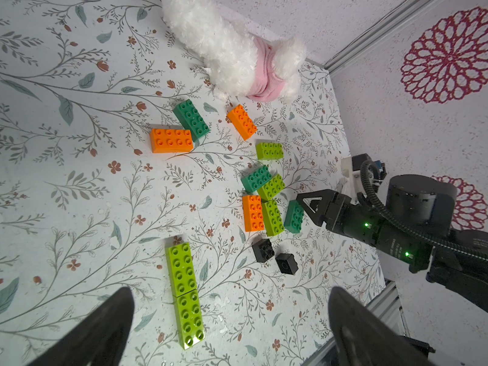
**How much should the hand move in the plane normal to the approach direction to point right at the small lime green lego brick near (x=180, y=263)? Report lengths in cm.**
left 7.8, down 14.4

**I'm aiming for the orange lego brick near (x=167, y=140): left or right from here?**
left

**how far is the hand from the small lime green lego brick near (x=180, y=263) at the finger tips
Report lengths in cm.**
22.3

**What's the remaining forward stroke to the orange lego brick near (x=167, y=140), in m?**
0.253

